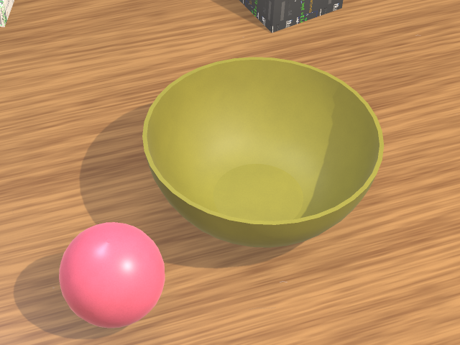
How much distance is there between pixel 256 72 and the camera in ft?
2.332

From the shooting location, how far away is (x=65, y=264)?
586 millimetres

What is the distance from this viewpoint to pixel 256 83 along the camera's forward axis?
2.347 ft

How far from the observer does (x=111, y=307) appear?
0.575 meters

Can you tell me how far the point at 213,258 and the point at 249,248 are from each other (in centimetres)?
2.7

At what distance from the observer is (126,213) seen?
26.93 inches

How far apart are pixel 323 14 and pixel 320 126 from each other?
18.1cm

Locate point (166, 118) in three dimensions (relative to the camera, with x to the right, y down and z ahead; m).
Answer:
(-0.046, -0.038, 0.683)

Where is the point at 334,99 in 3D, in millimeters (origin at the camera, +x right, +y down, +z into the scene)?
(77, -54, 699)

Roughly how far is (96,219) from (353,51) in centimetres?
28.3

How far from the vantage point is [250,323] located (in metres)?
0.621

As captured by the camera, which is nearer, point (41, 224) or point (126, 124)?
point (41, 224)

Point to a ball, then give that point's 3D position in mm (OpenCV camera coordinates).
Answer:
(111, 274), at (-71, 61, 571)

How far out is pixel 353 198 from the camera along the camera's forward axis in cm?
61.0

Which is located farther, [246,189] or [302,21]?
[302,21]

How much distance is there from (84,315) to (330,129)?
0.773ft

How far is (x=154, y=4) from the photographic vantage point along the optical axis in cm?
85.9

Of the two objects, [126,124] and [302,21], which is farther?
[302,21]
